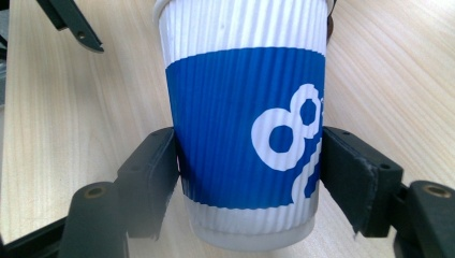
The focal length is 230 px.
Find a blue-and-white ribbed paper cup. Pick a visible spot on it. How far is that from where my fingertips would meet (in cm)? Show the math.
Where the fingertips would meet: pixel (245, 142), depth: about 11.2 cm
Blue-and-white ribbed paper cup: pixel (244, 46), depth: about 6.3 cm
Forward = object depth - fingertip depth = 6.3 - 11.2 = -4.9 cm
Right of the fingertips: about -0.4 cm
Down from the fingertips: about -2.9 cm
Distance = sqrt(forward^2 + right^2 + down^2) = sqrt((-4.9)^2 + (-0.4)^2 + (-2.9)^2) = 5.7 cm
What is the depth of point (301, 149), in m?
0.073
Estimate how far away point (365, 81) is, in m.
0.212
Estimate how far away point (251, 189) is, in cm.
7.2
